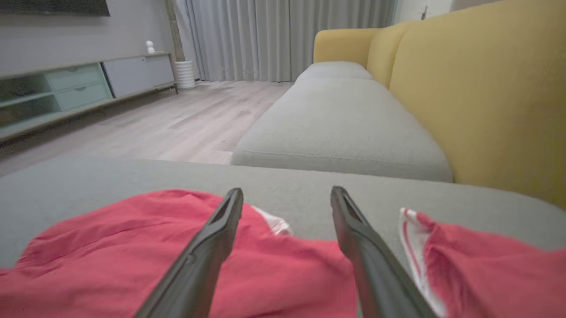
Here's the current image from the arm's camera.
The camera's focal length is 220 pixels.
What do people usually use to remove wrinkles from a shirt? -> A clothes iron
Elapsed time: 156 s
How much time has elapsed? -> 156 seconds
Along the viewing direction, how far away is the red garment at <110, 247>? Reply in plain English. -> 0.182 meters from the camera.
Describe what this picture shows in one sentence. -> Two dark gripper fingers reach over red fabric lying on a grey sofa in a living room.
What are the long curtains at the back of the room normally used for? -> They are used to cover a window, blocking light and giving privacy.
